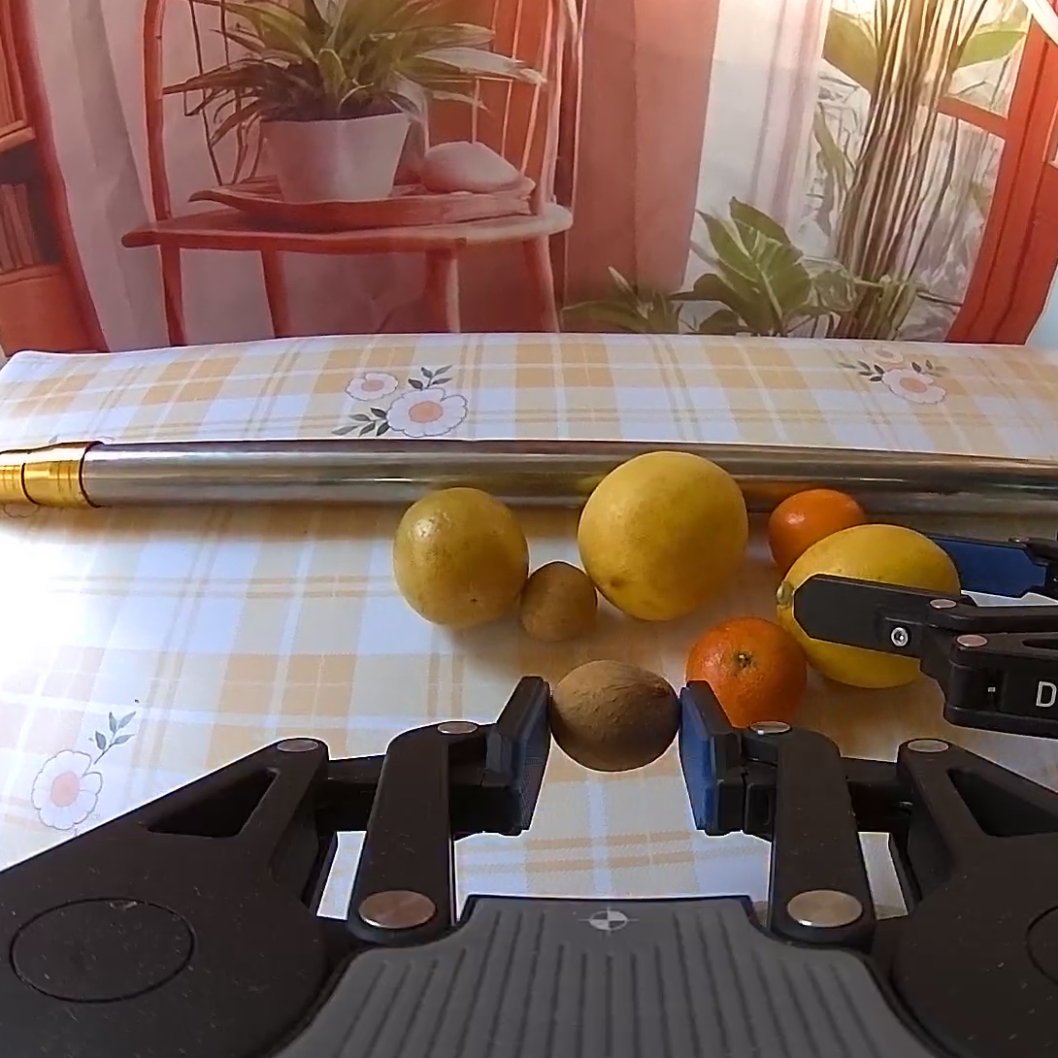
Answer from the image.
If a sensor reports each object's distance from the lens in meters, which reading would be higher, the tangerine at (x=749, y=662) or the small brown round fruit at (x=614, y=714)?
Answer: the tangerine
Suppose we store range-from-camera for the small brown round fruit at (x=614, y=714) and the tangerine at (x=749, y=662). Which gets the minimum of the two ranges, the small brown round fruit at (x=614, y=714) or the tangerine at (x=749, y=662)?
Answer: the small brown round fruit
